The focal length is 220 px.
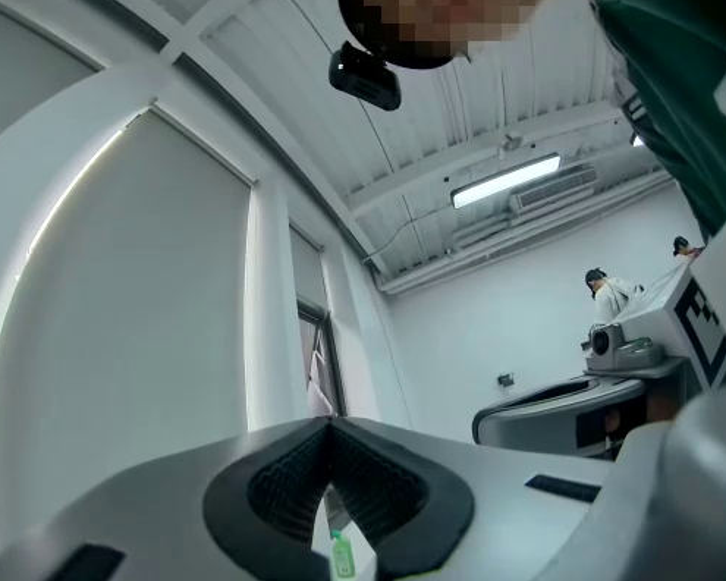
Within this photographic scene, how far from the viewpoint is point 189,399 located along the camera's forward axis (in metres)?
0.465

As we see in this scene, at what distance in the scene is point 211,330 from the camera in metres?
0.624

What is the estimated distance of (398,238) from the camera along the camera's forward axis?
7.725 feet

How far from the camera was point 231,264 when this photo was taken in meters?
0.807

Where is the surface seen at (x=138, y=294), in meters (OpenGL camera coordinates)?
(-0.608, 0.003, -0.425)

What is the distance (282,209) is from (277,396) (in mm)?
868

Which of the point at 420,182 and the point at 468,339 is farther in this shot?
the point at 468,339

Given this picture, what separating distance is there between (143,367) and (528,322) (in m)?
2.936

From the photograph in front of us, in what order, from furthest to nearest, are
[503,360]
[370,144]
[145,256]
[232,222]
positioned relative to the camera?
[503,360] > [370,144] > [232,222] > [145,256]

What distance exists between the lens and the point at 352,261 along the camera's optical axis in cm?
189.0

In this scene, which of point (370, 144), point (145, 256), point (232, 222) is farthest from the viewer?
point (370, 144)

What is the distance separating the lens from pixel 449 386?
2213 millimetres

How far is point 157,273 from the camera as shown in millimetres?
498

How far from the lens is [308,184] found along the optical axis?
4.896 ft

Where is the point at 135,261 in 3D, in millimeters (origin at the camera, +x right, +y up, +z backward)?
(-639, 99, -438)

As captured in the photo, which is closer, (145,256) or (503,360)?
(145,256)

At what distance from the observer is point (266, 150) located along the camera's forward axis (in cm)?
111.9

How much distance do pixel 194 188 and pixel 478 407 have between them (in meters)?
2.843

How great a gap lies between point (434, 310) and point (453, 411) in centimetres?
112.9

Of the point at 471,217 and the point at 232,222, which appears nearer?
the point at 232,222

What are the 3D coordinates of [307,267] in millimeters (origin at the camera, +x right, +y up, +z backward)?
(-375, 159, -1474)

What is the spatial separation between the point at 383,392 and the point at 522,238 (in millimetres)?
2167

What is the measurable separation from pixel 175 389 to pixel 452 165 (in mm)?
2015
